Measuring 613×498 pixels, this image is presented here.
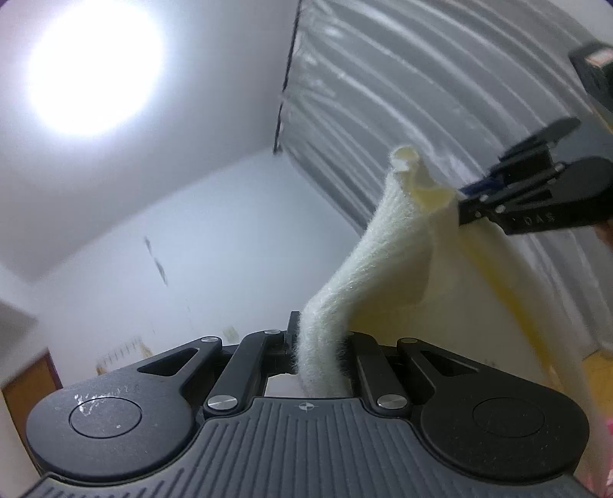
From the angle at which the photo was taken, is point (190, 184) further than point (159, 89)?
Yes

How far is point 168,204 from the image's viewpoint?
220.1 cm

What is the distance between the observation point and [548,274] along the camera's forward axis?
0.952m

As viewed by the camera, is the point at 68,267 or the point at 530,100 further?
the point at 68,267

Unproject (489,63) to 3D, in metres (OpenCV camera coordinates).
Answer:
(0.658, -0.678, 0.720)

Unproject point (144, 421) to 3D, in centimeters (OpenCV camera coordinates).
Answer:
(-3.7, 3.9, 5.1)

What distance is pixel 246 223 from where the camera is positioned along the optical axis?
2205 millimetres

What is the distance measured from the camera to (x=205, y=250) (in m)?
2.077

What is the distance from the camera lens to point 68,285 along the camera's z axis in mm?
1778

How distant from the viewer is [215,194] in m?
2.289

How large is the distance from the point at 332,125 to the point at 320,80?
316mm

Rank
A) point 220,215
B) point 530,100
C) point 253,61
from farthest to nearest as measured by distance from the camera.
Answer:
point 220,215 > point 253,61 > point 530,100

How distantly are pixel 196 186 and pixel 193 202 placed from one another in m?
0.162

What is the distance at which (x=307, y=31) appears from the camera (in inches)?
53.21

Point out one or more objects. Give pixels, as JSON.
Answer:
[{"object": "cream knit garment", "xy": [387, 268]}]

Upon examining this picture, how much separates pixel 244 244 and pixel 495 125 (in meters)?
1.789

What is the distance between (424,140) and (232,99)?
1313mm

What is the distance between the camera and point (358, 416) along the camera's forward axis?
0.060 m
